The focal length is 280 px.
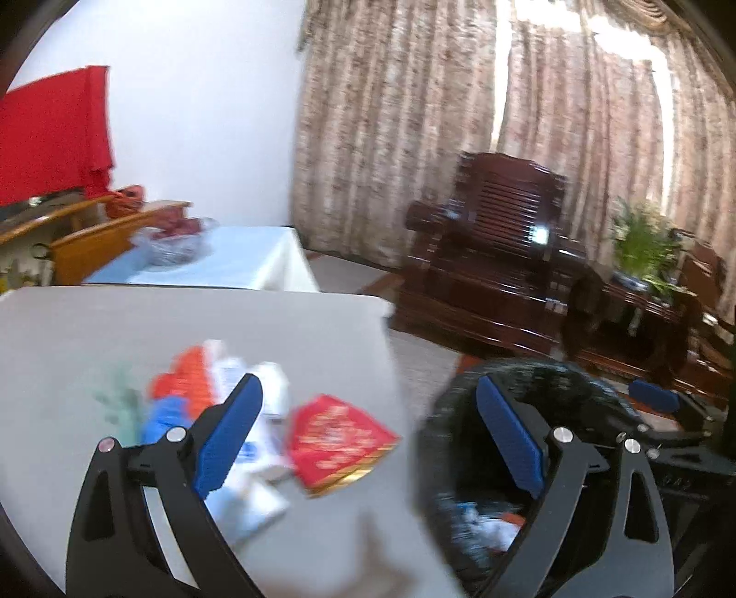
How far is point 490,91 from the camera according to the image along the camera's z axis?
56.37 inches

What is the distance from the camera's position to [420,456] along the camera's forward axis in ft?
0.74

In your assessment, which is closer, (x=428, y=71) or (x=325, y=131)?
(x=428, y=71)

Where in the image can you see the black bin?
(460, 428)

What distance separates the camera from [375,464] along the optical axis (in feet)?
0.77

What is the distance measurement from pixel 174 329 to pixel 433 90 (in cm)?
209.6

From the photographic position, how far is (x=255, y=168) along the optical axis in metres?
2.03

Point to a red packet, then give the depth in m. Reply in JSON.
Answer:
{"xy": [338, 442], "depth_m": 0.230}

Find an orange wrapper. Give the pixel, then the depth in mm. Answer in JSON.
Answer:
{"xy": [189, 382], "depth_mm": 205}

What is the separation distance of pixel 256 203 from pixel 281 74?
123.3 centimetres

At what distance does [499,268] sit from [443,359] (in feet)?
1.96

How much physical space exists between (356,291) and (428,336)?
60.9 cm

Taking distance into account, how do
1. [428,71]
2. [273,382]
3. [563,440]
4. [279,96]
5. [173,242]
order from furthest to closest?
[279,96]
[428,71]
[173,242]
[273,382]
[563,440]

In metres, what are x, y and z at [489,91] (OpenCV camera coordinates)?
(0.823, -1.460, 1.432)

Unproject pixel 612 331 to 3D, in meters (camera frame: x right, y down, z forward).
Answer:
(1.599, 0.197, 1.354)

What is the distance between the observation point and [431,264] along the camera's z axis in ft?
4.07

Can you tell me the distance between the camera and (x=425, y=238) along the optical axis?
4.237 ft

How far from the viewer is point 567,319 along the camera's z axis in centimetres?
145.1

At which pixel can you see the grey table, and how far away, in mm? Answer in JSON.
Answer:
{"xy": [138, 322], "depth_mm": 373}

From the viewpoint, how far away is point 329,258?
2339 mm

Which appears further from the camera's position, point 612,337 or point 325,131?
point 325,131
